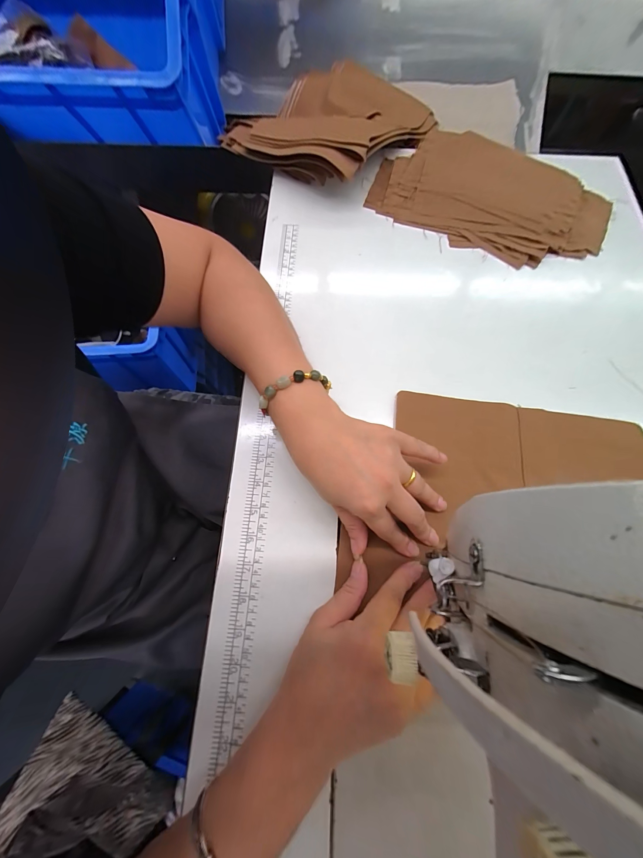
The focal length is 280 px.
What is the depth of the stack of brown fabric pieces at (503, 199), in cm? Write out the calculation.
Edges: (383, 160), (599, 250)
Physical size ≈ 33.1 cm
Apparent size = √((599 − 383)² + (250 − 160)²) = 234 px
Distance from the camera = focal length × physical size / apparent size = 280 × 33.1 / 234 = 39.6 cm
